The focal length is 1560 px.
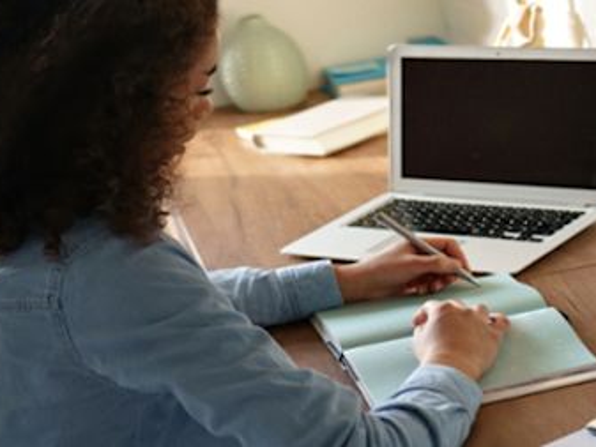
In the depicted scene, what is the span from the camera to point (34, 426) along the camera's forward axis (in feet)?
4.52

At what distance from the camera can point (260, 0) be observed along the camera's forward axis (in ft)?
9.21

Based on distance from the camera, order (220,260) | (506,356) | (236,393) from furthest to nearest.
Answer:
(220,260), (506,356), (236,393)

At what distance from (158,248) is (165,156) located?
3.2 inches

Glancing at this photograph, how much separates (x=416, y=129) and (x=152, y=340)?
2.98 feet

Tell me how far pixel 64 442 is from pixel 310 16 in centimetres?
157

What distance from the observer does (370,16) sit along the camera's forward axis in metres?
2.85

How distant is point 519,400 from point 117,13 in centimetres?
53

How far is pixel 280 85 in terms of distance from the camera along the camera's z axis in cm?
269

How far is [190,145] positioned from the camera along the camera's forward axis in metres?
2.55

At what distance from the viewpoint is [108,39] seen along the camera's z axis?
1250 mm

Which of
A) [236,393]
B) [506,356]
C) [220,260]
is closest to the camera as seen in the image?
[236,393]

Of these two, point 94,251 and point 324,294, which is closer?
point 94,251

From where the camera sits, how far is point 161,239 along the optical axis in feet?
4.31

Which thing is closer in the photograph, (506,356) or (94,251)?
(94,251)

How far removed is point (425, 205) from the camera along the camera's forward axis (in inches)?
80.6

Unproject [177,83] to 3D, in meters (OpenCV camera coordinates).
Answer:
(-0.10, -0.12, 1.30)

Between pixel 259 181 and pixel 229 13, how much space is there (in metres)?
0.60

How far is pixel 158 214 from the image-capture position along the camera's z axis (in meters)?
1.33

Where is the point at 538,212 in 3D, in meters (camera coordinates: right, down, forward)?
(0.30, -0.01, 1.95)

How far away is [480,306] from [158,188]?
1.40 ft

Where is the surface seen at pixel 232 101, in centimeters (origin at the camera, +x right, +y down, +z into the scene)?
(-11, -22, 276)

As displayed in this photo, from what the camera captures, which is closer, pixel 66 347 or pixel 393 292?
pixel 66 347
